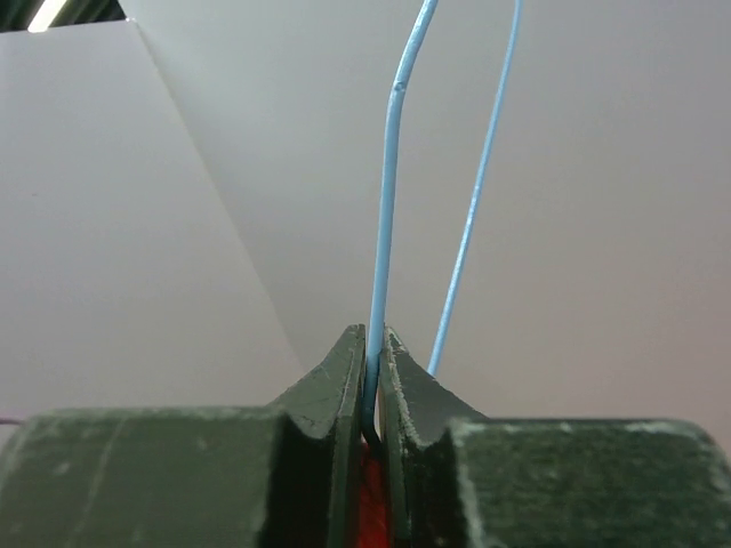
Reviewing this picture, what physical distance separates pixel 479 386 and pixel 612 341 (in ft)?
0.781

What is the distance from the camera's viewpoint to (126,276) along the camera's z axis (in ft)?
2.466

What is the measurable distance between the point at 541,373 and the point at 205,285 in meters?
0.620

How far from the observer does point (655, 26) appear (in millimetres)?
408

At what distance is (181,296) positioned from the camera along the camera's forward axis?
2.700 feet

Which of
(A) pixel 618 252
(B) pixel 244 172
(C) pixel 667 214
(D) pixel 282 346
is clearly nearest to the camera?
(C) pixel 667 214

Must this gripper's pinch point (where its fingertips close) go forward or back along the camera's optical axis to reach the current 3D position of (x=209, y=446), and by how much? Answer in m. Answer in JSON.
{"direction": "back", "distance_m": 0.114}

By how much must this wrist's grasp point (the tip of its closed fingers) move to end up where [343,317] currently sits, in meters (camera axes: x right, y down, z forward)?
(-0.059, 0.053, 0.717)

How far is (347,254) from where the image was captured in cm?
77.5

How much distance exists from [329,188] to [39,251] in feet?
1.455

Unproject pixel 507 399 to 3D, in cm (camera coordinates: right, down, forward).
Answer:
(21.7, 19.2, 73.1)

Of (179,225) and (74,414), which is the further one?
(179,225)

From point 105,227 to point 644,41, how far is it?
0.775 m

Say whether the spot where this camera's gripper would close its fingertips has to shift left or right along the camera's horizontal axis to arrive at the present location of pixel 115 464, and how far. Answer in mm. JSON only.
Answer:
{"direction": "left", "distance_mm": 17}

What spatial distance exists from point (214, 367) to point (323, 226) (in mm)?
355

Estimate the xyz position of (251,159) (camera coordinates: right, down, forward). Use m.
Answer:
(-0.217, -0.215, 0.793)

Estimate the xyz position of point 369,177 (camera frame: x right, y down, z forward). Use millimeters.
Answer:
(-8, -155, 672)

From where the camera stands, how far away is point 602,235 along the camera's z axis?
525 mm

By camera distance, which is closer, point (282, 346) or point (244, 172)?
point (244, 172)

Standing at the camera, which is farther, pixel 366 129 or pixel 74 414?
pixel 366 129

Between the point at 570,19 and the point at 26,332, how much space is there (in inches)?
31.49

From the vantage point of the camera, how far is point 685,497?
0.030 m

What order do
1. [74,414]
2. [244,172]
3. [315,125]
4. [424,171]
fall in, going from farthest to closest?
[244,172] → [315,125] → [424,171] → [74,414]

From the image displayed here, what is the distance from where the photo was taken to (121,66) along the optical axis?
0.759 metres

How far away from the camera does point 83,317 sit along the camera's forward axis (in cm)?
70.0

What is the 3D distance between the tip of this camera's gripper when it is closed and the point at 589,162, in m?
0.445

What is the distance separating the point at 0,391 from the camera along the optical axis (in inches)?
24.32
